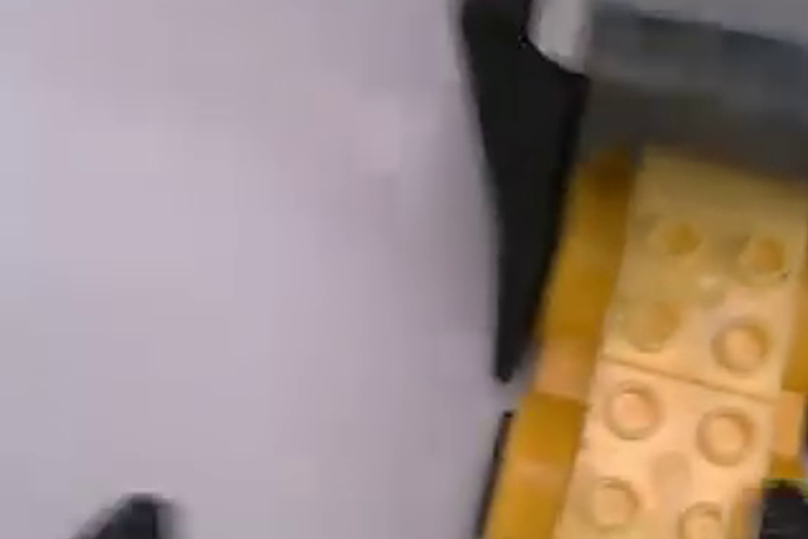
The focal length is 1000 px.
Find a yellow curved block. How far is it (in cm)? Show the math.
Location: (700, 298)
Edges: (536, 374), (802, 443)
Size in the image = √((802 − 536)² + (443 − 374)²) = 275 px
True size ≈ 5.0 cm
Depth = focal length × true size ÷ size in the image = 1000 × 5.0 ÷ 275 = 18.2 cm
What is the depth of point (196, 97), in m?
0.242
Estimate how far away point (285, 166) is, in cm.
23.4
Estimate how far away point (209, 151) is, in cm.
23.7
